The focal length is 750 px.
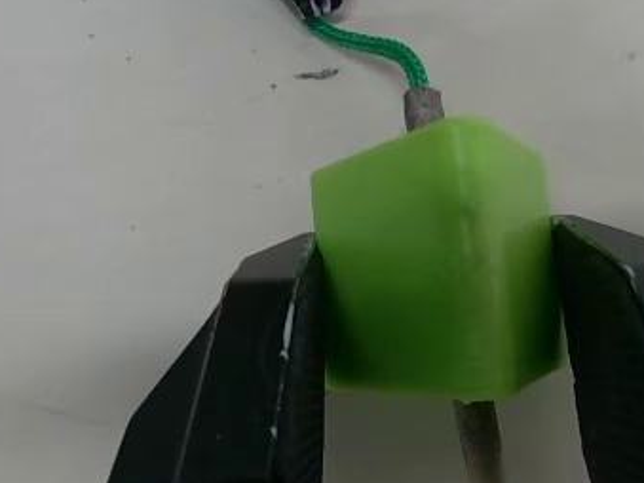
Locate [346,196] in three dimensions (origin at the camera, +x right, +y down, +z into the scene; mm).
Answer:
(3, -6, 93)

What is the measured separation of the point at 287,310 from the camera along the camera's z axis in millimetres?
74

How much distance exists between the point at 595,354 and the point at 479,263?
1.6 cm

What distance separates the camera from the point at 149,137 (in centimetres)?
11.6

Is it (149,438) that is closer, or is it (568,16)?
(149,438)

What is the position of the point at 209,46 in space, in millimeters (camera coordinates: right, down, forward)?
(-18, -31, 117)

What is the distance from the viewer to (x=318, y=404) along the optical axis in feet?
0.275

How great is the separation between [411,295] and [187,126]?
0.166ft

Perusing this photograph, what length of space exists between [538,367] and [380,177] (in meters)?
0.028

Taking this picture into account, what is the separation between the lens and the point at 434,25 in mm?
110

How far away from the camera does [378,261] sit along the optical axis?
0.284 feet

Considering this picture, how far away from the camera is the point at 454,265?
0.080 meters

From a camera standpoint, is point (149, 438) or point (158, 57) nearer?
point (149, 438)

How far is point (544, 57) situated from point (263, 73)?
0.043 m

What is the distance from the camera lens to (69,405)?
109mm

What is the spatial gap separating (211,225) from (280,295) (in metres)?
0.039

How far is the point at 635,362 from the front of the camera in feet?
0.219

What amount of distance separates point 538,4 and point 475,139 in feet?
0.127

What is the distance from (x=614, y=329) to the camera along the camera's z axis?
0.073 m

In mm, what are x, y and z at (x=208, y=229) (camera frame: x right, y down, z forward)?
(-17, -2, 112)
